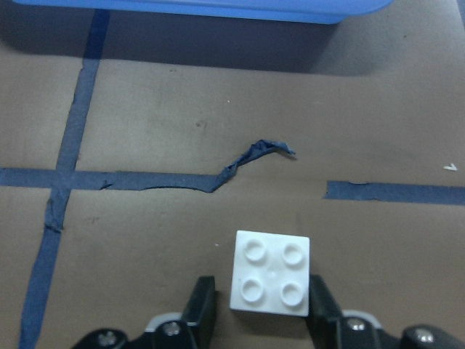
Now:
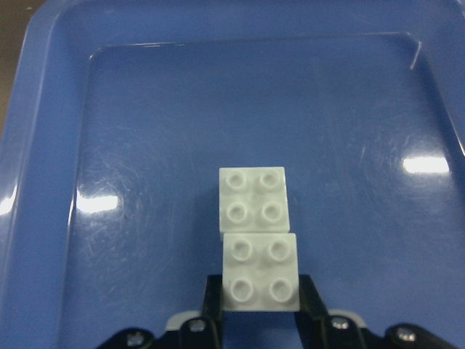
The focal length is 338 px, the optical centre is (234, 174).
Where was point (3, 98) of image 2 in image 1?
out of view
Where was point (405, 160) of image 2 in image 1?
out of view
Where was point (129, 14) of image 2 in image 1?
out of view
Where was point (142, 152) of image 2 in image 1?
out of view
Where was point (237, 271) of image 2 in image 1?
moved
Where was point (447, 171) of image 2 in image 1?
out of view
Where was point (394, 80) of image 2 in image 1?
out of view
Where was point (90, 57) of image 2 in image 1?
out of view
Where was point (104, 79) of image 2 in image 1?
out of view
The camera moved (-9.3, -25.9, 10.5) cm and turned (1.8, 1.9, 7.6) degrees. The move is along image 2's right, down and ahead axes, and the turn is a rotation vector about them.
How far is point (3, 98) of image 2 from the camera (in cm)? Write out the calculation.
Same point in image 1: out of view, so can't triangulate
Depth by eye ≈ 20.6 cm
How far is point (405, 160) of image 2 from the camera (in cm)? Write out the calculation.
Same point in image 1: out of view, so can't triangulate
Depth by eye ≈ 19.1 cm
